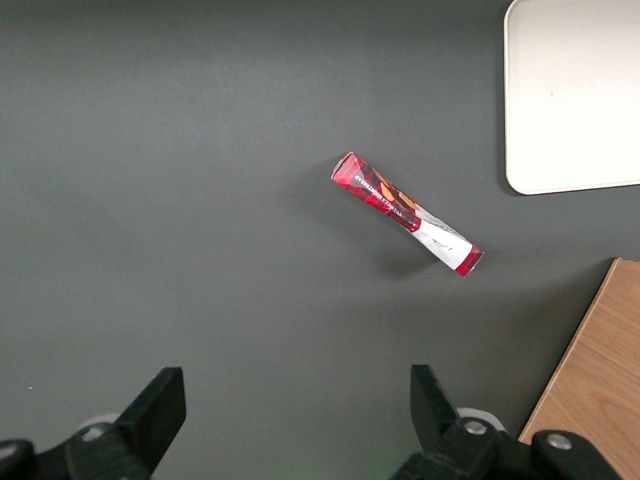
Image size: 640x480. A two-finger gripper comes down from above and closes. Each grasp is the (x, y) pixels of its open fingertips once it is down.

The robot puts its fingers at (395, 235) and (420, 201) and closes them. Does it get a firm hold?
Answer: Yes

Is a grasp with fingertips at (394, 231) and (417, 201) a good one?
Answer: Yes

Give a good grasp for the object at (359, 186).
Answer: [[394, 230], [417, 201]]

